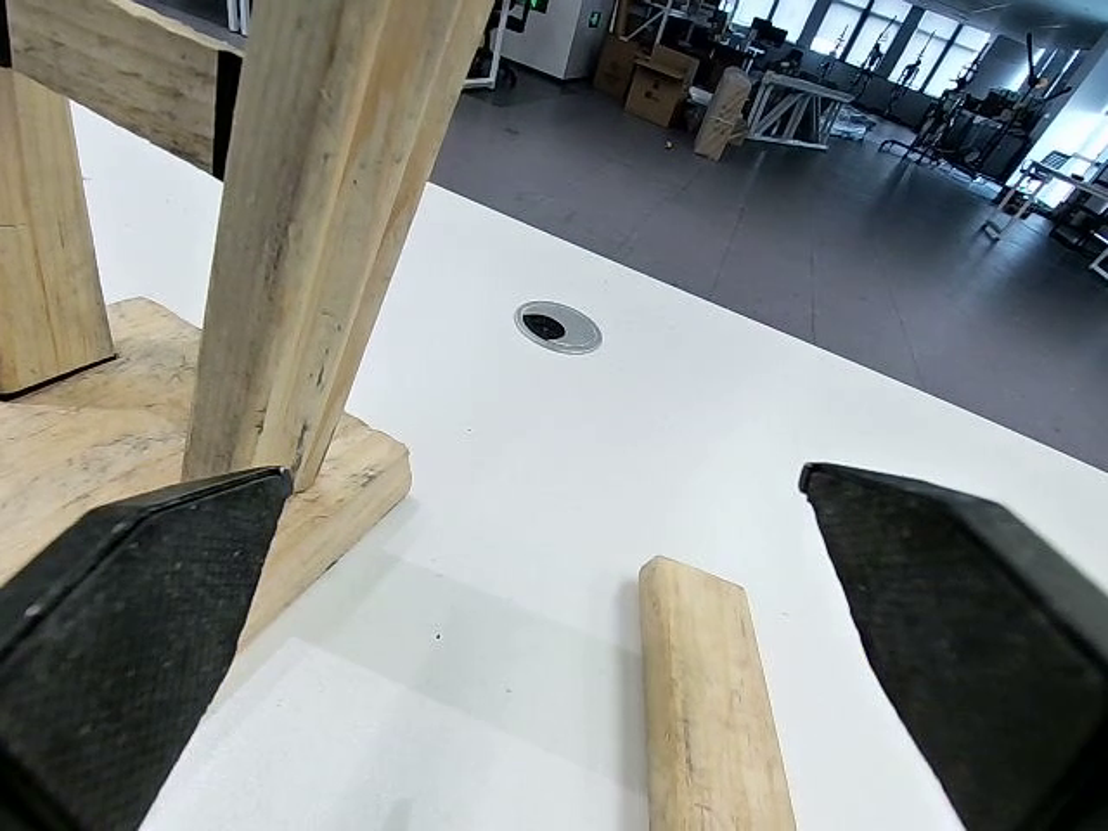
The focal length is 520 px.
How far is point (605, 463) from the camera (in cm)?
25.6
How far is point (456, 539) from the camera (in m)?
0.202
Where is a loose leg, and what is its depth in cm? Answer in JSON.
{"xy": [710, 693], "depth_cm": 15.9}
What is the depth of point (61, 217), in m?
0.159
